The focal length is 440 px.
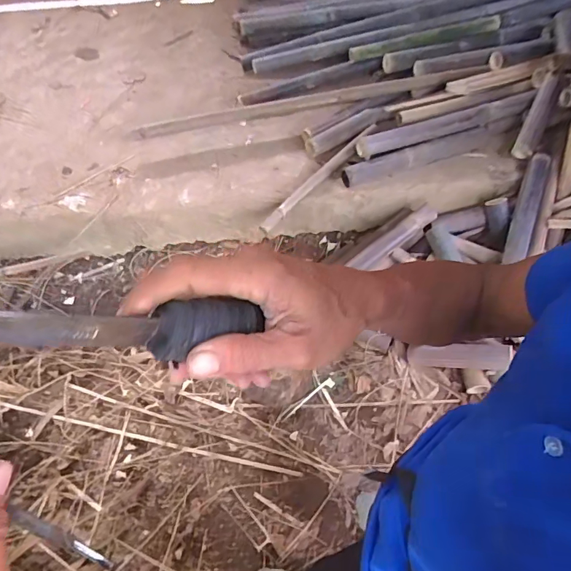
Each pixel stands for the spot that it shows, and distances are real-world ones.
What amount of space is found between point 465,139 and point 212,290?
5.574ft

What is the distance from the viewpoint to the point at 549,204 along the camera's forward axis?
1.54m

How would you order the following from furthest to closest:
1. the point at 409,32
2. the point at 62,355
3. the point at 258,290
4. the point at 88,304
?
the point at 409,32 > the point at 88,304 > the point at 62,355 > the point at 258,290

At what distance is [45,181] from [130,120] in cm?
45.4

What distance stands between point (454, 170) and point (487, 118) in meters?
0.24

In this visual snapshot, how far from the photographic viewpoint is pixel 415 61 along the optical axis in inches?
73.06

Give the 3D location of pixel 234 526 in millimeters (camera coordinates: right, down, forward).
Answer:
(-153, 722, 1306)

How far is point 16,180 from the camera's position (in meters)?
1.69

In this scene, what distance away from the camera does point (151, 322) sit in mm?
235

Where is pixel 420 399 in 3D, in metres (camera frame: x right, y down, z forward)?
(0.454, 0.382, 1.461)

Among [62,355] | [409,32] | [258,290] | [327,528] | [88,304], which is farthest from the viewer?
[409,32]

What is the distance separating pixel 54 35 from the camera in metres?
2.19

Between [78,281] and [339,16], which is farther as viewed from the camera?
[339,16]

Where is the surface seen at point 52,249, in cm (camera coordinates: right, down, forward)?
(-94.5, -14.6, 176.9)

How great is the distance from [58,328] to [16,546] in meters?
0.75

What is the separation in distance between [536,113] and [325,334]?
1.83 metres

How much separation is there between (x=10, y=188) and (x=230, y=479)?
4.462 feet

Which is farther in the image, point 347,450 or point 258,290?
point 347,450

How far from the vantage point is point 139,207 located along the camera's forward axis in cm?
161.7

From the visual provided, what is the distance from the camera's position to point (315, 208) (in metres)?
1.64

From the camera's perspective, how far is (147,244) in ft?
5.69

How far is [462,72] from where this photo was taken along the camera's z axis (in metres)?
1.82

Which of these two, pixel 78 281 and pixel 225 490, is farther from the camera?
pixel 78 281
